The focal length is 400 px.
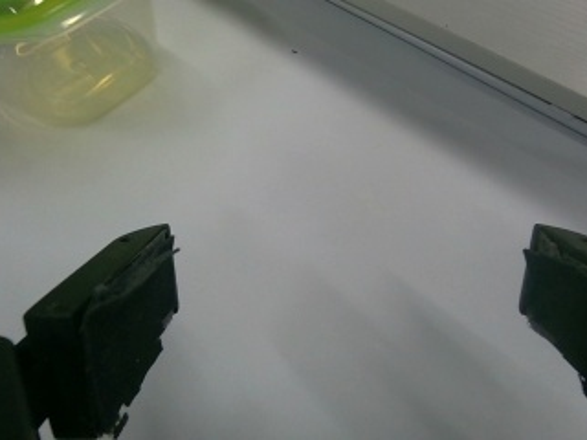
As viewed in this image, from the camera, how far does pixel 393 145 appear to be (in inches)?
6.52

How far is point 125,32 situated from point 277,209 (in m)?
0.14

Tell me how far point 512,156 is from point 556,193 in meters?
0.02

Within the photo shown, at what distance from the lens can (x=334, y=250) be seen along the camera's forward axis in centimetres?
14.5

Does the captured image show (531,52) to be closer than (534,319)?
No

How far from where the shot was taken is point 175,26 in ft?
0.72

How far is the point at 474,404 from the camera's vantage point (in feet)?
0.38

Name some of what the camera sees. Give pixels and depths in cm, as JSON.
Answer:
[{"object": "tub", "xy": [54, 55], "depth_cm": 21.4}]

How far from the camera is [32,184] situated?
0.17 meters

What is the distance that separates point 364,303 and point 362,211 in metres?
0.04

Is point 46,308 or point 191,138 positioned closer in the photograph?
point 46,308

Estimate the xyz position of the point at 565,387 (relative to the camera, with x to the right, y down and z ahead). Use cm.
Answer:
(8.2, 5.1, 11.5)

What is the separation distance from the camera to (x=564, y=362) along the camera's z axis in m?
0.12

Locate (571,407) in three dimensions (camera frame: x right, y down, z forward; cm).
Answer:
(8.2, 5.5, 11.2)

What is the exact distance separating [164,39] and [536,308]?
21.1 centimetres

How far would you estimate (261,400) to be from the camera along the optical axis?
12.2 cm

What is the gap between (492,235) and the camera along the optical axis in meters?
0.14

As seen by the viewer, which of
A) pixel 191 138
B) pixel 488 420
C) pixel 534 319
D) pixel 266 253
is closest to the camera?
pixel 534 319
